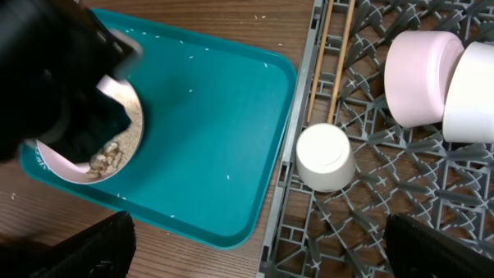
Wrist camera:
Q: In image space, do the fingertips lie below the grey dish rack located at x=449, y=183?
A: yes
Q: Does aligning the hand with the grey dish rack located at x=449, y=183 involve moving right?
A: yes
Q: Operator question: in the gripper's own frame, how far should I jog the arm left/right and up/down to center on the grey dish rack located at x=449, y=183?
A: right by 10 inches; down by 6 inches
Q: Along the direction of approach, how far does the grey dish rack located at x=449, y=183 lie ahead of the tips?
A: 9 inches
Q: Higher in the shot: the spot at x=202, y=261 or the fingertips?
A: the fingertips
